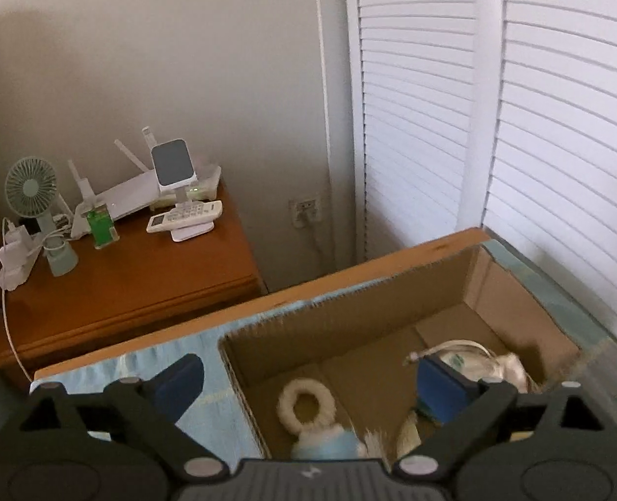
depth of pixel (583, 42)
About 22.9 cm from the camera.

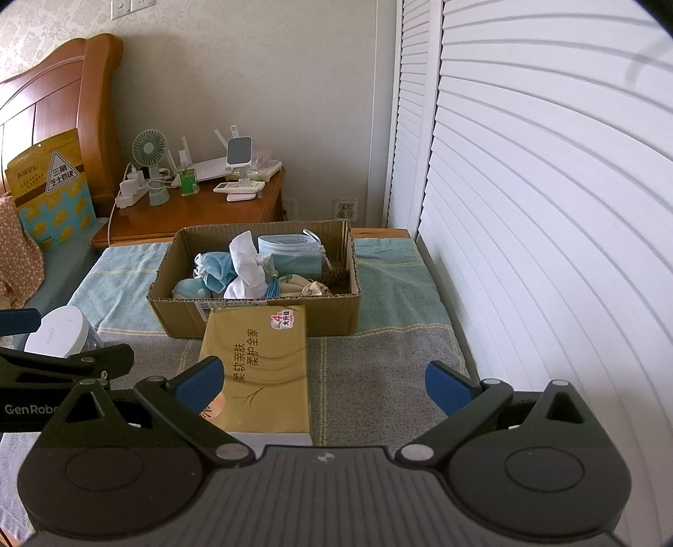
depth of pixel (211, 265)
About 31.6 cm from the camera.

